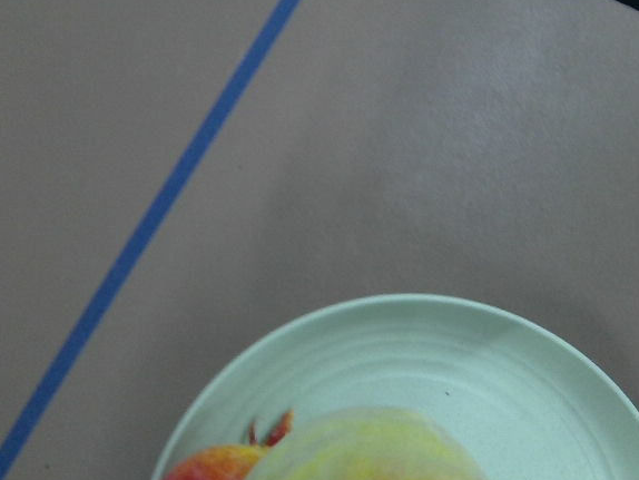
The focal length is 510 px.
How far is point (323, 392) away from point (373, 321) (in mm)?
42

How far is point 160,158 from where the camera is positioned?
27.0 cm

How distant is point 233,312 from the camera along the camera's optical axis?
0.259 metres

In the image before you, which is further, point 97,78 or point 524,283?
point 97,78

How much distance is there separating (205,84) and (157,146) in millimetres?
42

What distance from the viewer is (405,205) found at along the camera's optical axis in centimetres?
26.0

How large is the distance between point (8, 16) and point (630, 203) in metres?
0.345

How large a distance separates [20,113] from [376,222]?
0.199m

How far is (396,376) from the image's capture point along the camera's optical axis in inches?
9.59

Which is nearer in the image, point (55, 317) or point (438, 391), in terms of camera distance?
point (438, 391)

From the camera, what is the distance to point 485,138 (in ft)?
0.860

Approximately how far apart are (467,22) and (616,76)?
0.082 m

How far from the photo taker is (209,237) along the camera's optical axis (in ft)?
0.866

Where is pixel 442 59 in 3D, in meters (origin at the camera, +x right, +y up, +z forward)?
(0.065, 0.095, 0.269)

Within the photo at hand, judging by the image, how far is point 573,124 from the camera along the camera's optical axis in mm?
261

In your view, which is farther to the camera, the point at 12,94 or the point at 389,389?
the point at 12,94

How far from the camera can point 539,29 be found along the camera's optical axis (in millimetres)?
269

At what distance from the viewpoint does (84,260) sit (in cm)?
26.6

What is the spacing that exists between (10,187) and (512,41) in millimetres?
276

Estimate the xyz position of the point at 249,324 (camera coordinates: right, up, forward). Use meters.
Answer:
(-0.035, -0.042, 0.258)

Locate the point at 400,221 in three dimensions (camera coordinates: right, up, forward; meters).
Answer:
(0.041, 0.010, 0.260)
